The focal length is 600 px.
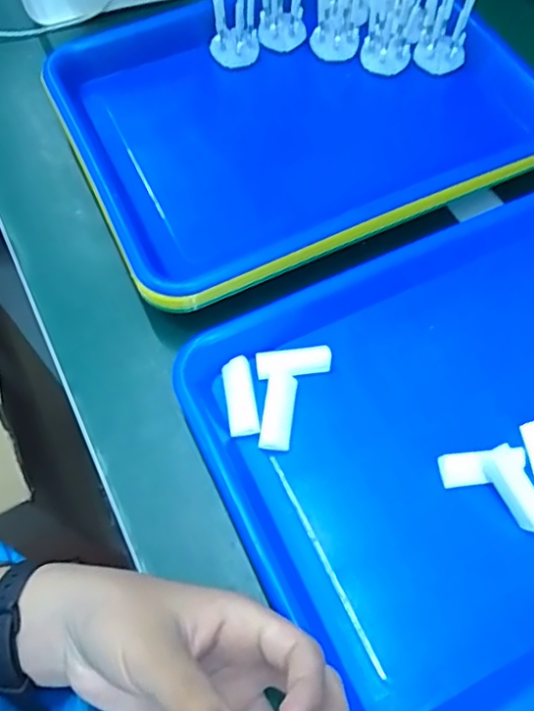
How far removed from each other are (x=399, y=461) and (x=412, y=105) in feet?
1.028

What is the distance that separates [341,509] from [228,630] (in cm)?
10.9

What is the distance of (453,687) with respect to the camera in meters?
0.305

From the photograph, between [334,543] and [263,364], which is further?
[263,364]

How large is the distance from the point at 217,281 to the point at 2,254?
1045 mm

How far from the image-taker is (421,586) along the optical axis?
33.3 cm

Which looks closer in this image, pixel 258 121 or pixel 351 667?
pixel 351 667

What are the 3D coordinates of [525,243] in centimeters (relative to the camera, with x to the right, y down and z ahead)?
(17.5, -7.6, 40.2)

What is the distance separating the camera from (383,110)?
0.509 meters

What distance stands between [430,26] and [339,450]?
33.8 cm

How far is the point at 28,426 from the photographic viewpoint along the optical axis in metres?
0.758

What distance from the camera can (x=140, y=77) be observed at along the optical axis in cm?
47.8

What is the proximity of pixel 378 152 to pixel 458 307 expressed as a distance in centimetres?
20.7

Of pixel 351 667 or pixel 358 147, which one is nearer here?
pixel 351 667

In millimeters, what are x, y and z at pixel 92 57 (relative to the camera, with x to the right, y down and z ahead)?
(-136, -233, 461)

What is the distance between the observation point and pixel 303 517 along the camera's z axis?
1.125 ft

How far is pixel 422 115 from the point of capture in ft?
1.669

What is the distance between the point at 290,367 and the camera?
373 mm

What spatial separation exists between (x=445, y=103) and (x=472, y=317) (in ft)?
0.710

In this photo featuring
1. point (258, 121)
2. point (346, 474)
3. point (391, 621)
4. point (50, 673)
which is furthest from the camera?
point (258, 121)

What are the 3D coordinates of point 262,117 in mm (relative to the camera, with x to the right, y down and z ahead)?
(-4, -210, 520)

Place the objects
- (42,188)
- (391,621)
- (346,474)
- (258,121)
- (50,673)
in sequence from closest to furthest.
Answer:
1. (50,673)
2. (391,621)
3. (346,474)
4. (42,188)
5. (258,121)

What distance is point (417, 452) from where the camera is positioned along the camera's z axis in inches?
14.53
